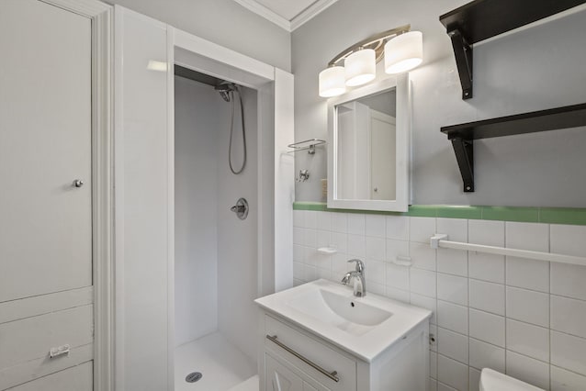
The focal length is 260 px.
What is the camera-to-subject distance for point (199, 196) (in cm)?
239

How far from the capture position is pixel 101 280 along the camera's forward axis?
108 centimetres

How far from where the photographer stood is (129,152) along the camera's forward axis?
3.72ft

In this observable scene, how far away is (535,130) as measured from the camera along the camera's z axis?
0.87m

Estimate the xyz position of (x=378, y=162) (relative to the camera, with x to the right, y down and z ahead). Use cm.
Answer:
(43, -16, 131)

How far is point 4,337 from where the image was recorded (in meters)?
0.91

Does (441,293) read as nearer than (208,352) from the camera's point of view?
Yes

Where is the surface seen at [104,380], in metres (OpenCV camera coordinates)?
(-0.78, 0.77, 1.08)

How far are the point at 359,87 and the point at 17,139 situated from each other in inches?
57.9

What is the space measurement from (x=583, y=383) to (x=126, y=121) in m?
1.87

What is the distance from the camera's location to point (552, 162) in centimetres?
85

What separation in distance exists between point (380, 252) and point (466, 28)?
3.20 feet

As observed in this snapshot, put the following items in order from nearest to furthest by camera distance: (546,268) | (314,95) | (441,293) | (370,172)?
1. (546,268)
2. (441,293)
3. (370,172)
4. (314,95)

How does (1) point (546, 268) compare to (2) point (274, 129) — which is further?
(2) point (274, 129)

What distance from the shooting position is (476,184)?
1.01 metres

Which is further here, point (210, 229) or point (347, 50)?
point (210, 229)

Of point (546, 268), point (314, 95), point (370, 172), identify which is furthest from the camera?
point (314, 95)

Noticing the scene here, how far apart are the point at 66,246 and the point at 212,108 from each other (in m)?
1.75

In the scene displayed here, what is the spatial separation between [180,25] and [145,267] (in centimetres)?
119

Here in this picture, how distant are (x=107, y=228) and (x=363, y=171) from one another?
1208 mm

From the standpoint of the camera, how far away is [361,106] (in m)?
1.40

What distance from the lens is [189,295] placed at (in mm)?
2337

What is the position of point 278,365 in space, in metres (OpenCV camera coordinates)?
(-0.07, 0.78, 1.20)
